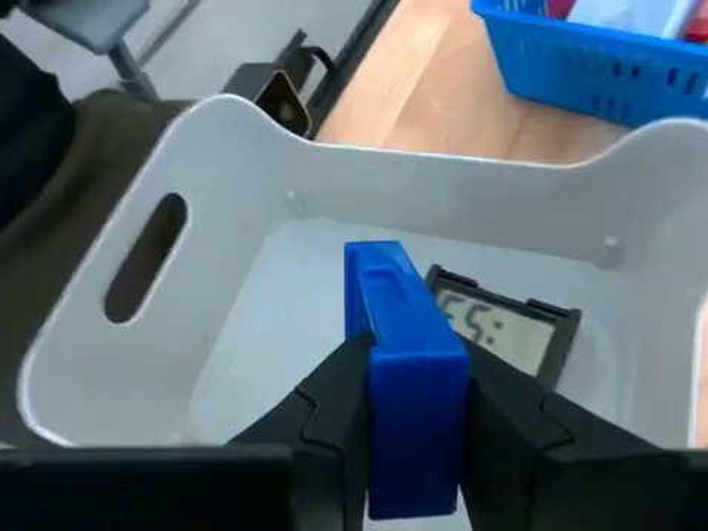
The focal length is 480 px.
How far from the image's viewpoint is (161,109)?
62.5 centimetres

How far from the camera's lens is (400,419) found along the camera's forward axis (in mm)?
78

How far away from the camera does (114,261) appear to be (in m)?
0.174

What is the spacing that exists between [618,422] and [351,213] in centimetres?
14.0

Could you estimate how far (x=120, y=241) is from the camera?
0.573ft

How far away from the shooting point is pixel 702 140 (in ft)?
0.408

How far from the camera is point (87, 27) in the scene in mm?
577

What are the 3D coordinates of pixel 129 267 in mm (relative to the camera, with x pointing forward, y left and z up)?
(207, 98, -1)

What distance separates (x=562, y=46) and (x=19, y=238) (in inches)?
22.28

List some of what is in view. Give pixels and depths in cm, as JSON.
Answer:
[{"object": "bright blue block", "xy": [403, 373], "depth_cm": 7.6}]

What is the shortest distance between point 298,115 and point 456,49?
0.350ft

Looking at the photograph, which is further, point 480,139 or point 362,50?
point 362,50

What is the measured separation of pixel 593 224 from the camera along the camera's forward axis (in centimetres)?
17.5

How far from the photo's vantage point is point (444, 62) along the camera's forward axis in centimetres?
28.2

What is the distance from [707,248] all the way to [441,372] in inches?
4.00

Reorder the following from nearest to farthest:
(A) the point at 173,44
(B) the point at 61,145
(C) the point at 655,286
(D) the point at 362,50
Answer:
1. (C) the point at 655,286
2. (D) the point at 362,50
3. (B) the point at 61,145
4. (A) the point at 173,44

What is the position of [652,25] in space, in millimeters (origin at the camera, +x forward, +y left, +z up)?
(186, -118, 95)

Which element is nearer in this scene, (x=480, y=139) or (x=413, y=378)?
(x=413, y=378)
